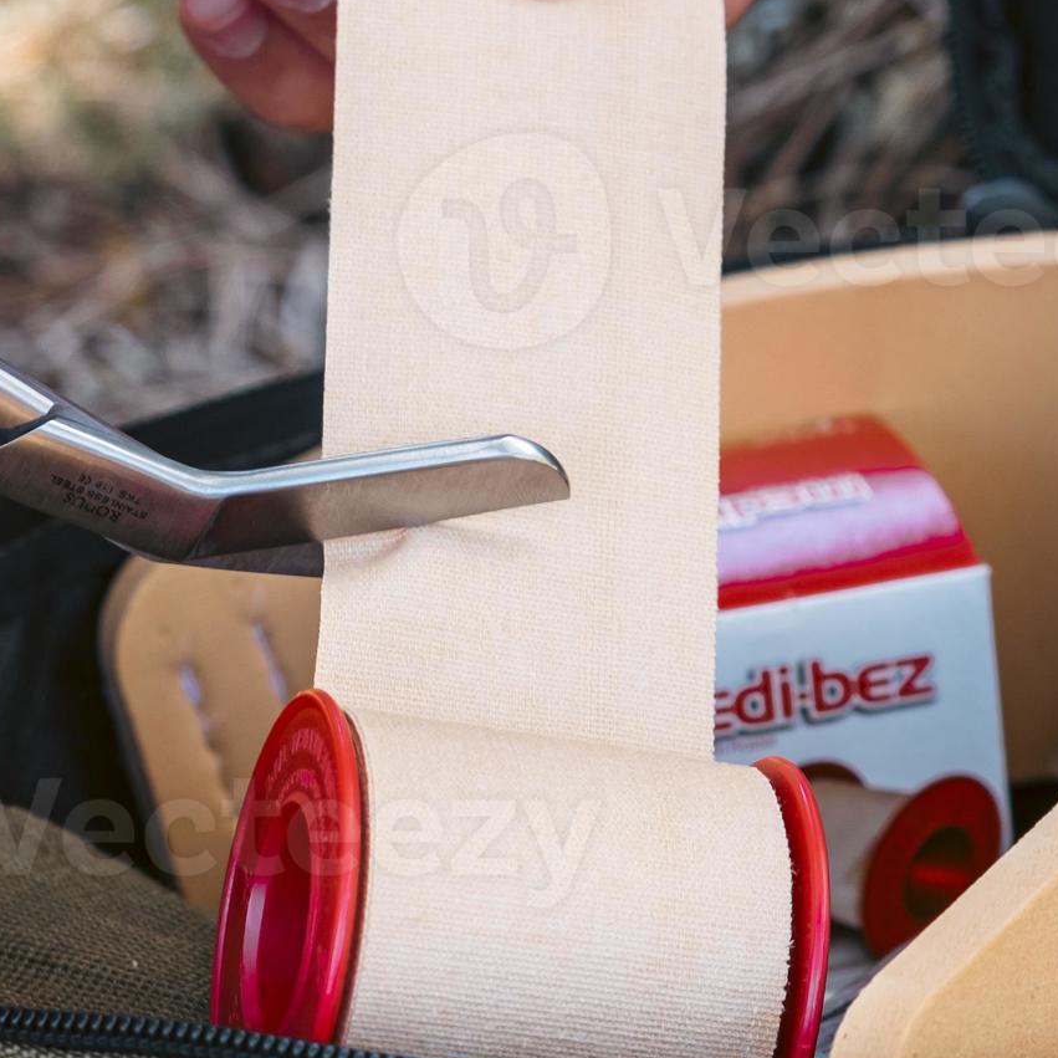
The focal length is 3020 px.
**Question:** Tell me how long the red plastic spool located at (328, 892) is, end to end.
(A) 1.7 cm (B) 2.7 cm (C) 4.2 cm (D) 6.5 cm
**Answer:** D

**Question:** Measure the straight-line distance from the stainless steel scissors located at (24, 412) to the red plastic spool located at (328, 892).
(A) 1.5 cm (B) 6.1 cm (C) 2.4 cm (D) 3.8 cm
**Answer:** B

**Question:** depth of the adhesive tape roll located at (526, 627)
(A) 34.6 cm (B) 73.8 cm
**Answer:** A

**Question:** The red and white box located at (853, 614) is how far from the adhesive tape roll located at (526, 627)?
(A) 9.6 cm (B) 6.0 cm (C) 3.8 cm
**Answer:** B

